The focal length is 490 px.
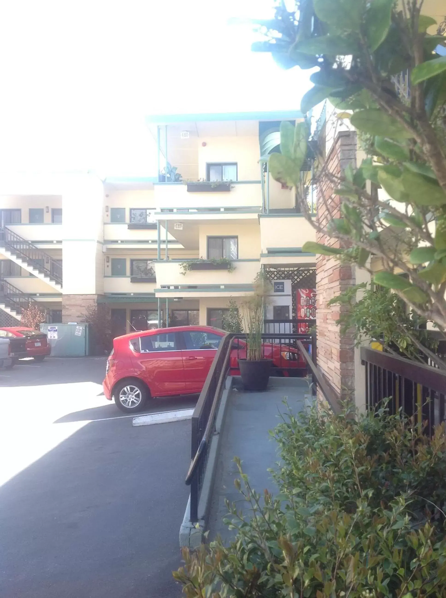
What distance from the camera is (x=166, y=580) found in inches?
151

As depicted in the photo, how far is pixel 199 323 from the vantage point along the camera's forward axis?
70.4 feet

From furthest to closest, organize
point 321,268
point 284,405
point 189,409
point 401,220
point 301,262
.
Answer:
point 301,262 → point 189,409 → point 284,405 → point 321,268 → point 401,220

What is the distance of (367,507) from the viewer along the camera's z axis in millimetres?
1844

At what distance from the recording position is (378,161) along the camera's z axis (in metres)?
1.60

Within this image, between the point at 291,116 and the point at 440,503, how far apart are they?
56.2ft

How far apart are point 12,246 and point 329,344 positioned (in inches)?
958

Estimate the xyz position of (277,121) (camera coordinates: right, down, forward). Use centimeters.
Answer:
(198, -648, 1798)

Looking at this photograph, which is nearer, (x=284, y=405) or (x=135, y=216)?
(x=284, y=405)

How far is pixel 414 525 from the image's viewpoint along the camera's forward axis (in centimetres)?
227

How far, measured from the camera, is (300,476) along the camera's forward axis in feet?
8.03

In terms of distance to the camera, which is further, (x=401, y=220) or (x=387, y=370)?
(x=387, y=370)

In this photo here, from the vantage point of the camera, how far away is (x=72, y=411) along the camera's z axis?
10703mm

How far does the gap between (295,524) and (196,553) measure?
364mm

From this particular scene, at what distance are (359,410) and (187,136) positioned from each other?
54.2ft

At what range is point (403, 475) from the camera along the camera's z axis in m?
2.19

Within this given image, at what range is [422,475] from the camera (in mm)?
2205

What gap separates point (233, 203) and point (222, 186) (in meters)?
0.76

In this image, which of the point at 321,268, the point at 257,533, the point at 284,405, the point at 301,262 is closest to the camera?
the point at 257,533

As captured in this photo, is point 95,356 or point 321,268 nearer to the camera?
point 321,268

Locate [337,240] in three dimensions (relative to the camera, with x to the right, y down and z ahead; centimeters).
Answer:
(81, -41, 348)

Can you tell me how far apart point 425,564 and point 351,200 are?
41.6 inches

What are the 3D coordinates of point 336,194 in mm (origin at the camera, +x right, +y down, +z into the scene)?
(317, -290, 1369)
